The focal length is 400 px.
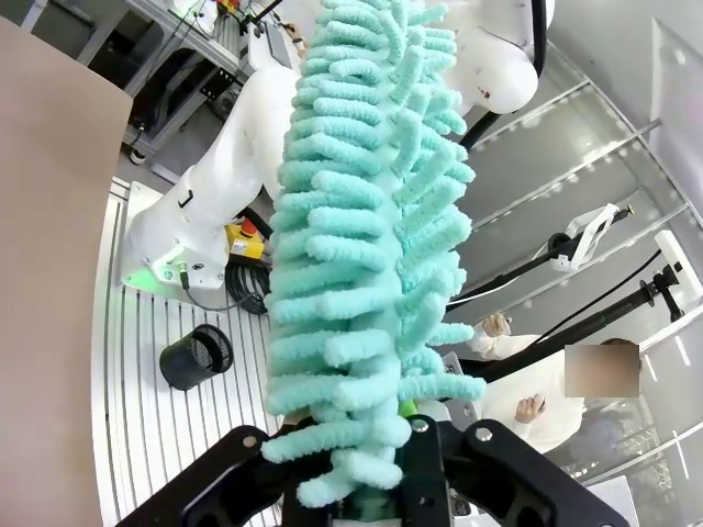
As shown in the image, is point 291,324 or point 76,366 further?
point 76,366

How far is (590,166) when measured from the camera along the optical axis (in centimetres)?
194.7

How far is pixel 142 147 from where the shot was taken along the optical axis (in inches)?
62.64

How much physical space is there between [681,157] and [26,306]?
8.229 ft

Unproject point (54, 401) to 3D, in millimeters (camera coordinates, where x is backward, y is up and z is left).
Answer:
(-313, -123, 317)

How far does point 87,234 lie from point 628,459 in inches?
99.47

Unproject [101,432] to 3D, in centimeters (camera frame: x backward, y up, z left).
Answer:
(-44.2, -20.6, 35.7)

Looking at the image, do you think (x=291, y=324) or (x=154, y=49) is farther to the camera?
(x=154, y=49)

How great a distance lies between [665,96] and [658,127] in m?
0.230

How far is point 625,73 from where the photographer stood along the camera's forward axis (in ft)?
5.221

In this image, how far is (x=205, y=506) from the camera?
78 millimetres

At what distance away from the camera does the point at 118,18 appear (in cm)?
121.5

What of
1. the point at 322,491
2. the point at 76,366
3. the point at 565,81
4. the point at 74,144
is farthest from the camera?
the point at 565,81

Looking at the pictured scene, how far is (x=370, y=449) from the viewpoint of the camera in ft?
0.288

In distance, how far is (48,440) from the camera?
28.5 centimetres

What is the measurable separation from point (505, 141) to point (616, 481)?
7.119ft

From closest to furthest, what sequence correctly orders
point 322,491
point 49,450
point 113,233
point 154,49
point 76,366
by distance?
point 322,491 < point 49,450 < point 76,366 < point 113,233 < point 154,49

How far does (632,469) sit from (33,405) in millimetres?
2528

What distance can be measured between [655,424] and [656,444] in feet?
0.393

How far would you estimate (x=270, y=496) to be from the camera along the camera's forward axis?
0.097 meters

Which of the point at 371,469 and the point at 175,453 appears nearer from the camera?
the point at 371,469

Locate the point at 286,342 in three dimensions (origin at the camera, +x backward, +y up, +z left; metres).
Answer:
(-0.097, -0.015, 0.018)

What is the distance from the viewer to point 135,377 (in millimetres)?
530
